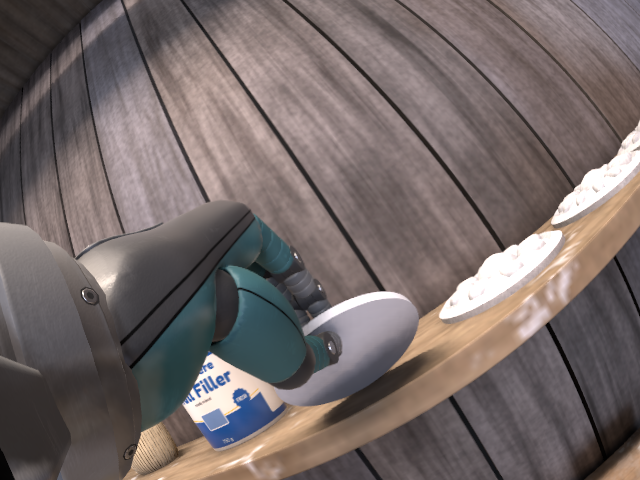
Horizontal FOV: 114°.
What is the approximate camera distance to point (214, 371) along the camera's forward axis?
0.924 feet

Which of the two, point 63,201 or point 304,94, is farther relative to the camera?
point 63,201

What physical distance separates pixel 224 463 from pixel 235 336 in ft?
0.72

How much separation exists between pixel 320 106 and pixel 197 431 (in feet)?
1.83

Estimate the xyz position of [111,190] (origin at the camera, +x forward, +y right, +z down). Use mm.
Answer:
(546, -417, -99)

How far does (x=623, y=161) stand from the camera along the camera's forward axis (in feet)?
0.73

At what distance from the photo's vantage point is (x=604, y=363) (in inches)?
13.01

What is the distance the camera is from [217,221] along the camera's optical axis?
104 mm

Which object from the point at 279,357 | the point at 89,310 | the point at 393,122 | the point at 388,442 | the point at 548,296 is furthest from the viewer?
the point at 393,122

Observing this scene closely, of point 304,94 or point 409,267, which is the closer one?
point 409,267

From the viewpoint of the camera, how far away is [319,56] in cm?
48.9

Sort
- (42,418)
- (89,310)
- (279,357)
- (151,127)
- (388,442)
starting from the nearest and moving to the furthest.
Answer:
(42,418)
(89,310)
(279,357)
(388,442)
(151,127)

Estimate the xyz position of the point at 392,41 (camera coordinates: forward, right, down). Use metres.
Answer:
(0.469, 0.124, -0.339)

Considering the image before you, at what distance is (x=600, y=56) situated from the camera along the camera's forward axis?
38.9 centimetres

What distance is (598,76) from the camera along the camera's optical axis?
1.268 feet

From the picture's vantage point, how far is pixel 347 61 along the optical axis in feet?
1.57

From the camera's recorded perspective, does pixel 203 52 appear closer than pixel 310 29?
No

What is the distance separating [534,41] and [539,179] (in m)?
0.29

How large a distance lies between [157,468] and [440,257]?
1.524 ft

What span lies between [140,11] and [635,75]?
1208 millimetres

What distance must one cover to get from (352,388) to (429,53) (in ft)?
1.66

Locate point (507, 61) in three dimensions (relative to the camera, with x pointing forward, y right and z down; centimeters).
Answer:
(42.7, 32.1, -30.5)

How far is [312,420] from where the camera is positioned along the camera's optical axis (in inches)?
9.10
